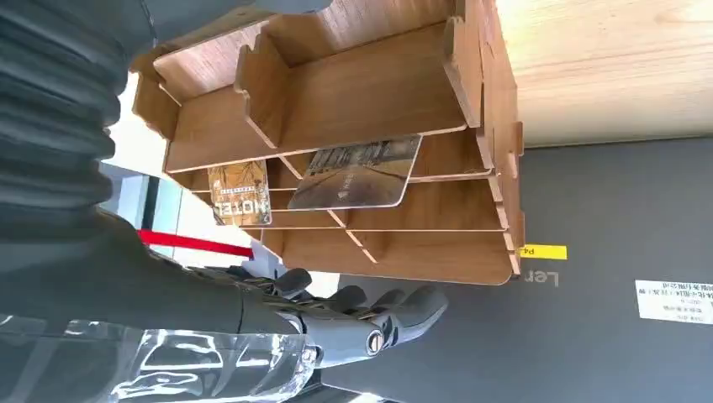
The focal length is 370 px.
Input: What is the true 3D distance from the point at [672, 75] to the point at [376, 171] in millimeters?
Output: About 226 millimetres, straight-line.
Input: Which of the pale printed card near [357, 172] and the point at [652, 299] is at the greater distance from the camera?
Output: I think the point at [652, 299].
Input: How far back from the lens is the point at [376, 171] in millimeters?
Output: I'd say 151 millimetres.
